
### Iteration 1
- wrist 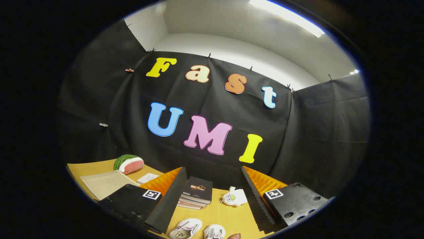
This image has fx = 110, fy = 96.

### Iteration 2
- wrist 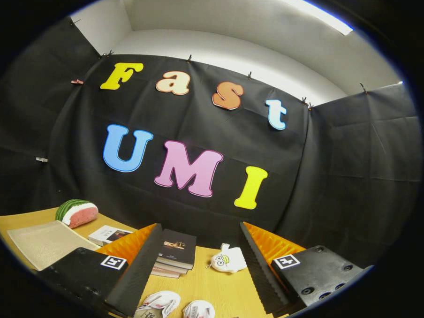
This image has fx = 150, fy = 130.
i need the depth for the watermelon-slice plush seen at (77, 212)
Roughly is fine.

Approximately 46 centimeters.

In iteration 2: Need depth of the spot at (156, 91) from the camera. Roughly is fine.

I'd estimate 93 centimeters.

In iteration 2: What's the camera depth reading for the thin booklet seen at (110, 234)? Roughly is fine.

Depth: 49 centimeters.

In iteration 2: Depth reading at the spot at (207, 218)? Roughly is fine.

About 90 centimeters.

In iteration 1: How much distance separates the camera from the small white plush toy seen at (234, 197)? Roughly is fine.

It's 52 centimeters away.

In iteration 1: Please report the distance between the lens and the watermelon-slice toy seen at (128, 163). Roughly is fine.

The watermelon-slice toy seen at (128, 163) sits about 50 centimeters away.

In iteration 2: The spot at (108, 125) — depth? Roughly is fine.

I'd say 86 centimeters.

